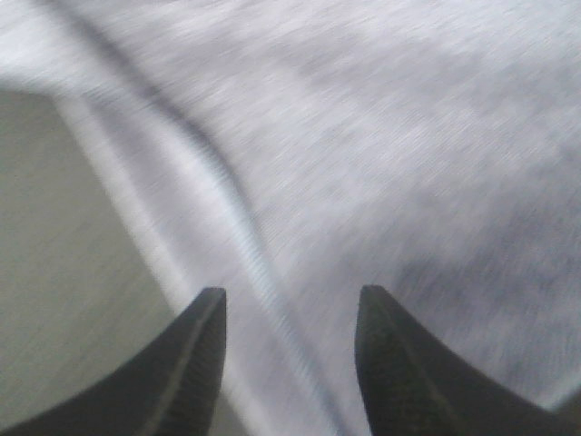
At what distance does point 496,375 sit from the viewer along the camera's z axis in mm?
167

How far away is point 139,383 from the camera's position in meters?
0.073

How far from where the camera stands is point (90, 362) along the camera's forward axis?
18.7 centimetres

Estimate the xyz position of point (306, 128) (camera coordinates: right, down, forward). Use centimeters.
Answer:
(0.6, -2.9, 17.6)

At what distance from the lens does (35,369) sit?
19.1 centimetres

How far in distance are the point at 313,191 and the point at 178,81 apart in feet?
0.228

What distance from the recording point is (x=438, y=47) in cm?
17.0

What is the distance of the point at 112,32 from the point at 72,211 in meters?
0.075

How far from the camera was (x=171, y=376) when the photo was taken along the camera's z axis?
0.075 m

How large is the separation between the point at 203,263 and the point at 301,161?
56 mm

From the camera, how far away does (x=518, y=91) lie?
0.167 m

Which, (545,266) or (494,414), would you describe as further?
(545,266)

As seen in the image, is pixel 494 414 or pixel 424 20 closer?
pixel 494 414

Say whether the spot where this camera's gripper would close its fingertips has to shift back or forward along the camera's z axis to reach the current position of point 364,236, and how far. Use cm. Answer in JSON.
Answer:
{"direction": "forward", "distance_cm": 5.3}

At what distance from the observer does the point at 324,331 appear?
17.4cm

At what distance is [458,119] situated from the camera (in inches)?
6.67

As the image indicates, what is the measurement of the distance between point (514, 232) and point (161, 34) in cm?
15.5

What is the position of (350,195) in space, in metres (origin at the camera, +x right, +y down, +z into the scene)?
(0.023, -0.003, 0.174)

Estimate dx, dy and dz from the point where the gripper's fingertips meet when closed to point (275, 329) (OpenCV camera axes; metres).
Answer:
(-0.006, 0.018, 0.056)

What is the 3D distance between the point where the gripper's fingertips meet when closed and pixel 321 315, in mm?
57

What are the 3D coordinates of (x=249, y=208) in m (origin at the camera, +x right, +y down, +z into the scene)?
(-0.016, 0.002, 0.178)

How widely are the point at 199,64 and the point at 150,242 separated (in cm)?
7.4

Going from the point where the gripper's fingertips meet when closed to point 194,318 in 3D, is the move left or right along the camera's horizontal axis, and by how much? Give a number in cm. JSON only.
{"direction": "left", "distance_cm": 2.0}

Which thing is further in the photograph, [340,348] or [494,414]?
[340,348]

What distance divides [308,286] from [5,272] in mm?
128
